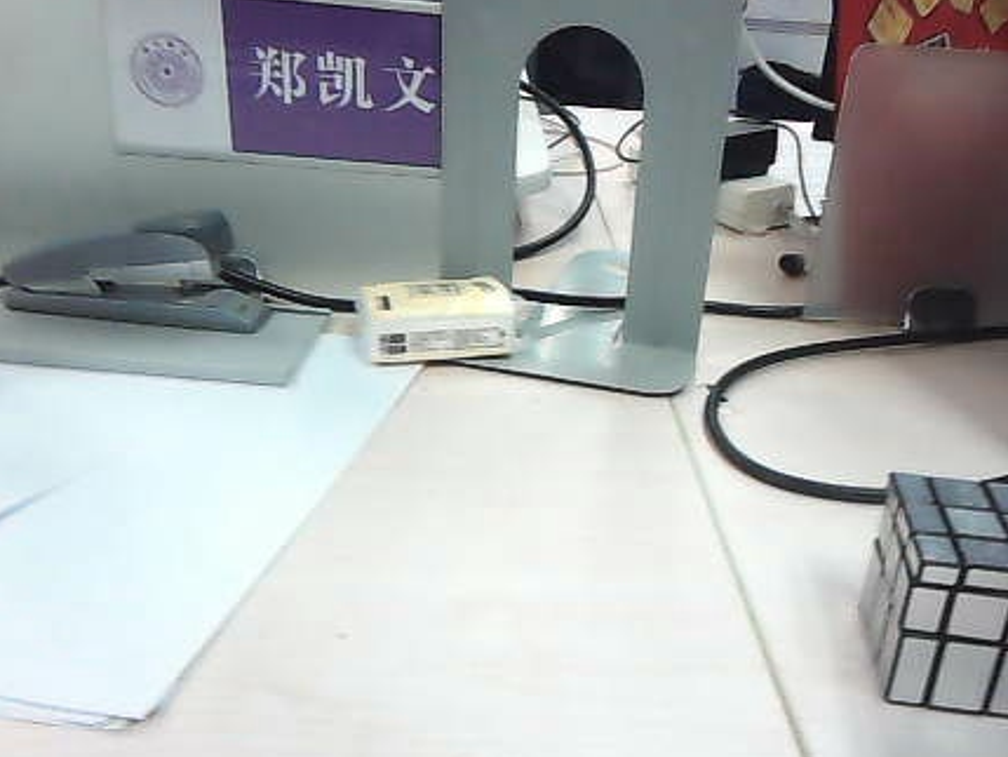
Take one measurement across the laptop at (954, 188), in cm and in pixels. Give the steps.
Real span: about 13.6 cm
Edge pixels: (950, 285), (960, 51)
Span in pixels = sqrt((960 - 950)^2 + (285 - 51)^2) = 234 px
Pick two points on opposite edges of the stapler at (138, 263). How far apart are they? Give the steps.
Real span: about 5.0 cm
Edge pixels: (133, 320), (142, 224)
Span in pixels = sqrt((142 - 133)^2 + (320 - 224)^2) = 96 px
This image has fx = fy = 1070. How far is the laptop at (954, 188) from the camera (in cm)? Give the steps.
Depth = focal length * real span / span in pixels = 1070 * 13.6 / 234 = 62.2 cm
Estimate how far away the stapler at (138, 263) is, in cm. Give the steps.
Depth = focal length * real span / span in pixels = 1070 * 5.0 / 96 = 55.7 cm
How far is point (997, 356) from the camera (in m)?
0.621
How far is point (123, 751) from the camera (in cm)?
31.1
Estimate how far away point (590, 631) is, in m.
0.373
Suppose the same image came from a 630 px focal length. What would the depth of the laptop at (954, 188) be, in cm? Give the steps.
Depth = focal length * real span / span in pixels = 630 * 13.6 / 234 = 36.6 cm
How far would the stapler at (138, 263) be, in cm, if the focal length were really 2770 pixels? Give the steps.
Depth = focal length * real span / span in pixels = 2770 * 5.0 / 96 = 144.3 cm
